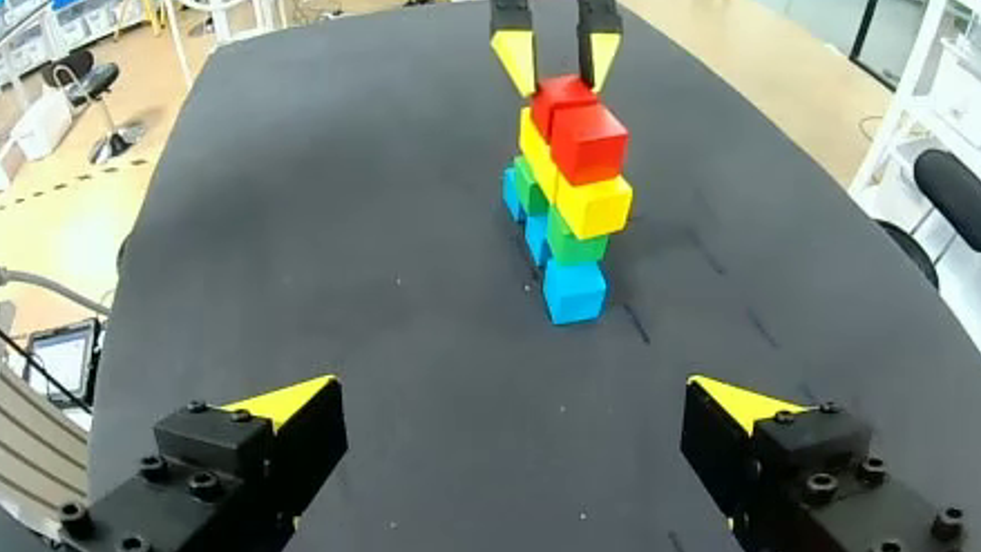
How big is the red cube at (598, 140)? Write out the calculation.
True size ≈ 3.9 cm
Opposite edges: (553, 150), (625, 135)
Size in the image = √((625 - 553)² + (150 - 135)²) = 74 px
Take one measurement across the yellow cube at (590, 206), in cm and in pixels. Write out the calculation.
True size ≈ 4.3 cm
Opposite edges: (552, 202), (628, 210)
Size in the image = √((628 - 552)² + (210 - 202)²) = 76 px
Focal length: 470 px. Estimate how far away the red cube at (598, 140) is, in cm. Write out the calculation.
Distance = focal length × true size / size in the image = 470 × 3.9 / 74 = 24.8 cm
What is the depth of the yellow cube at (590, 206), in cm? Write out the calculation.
Distance = focal length × true size / size in the image = 470 × 4.3 / 76 = 26.6 cm
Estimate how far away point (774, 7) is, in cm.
361.3
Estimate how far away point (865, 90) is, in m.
2.509
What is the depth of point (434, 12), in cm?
66.9
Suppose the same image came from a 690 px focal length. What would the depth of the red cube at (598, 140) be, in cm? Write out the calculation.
Distance = focal length × true size / size in the image = 690 × 3.9 / 74 = 36.4 cm
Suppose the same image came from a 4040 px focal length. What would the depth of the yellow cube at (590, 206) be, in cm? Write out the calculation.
Distance = focal length × true size / size in the image = 4040 × 4.3 / 76 = 228.6 cm
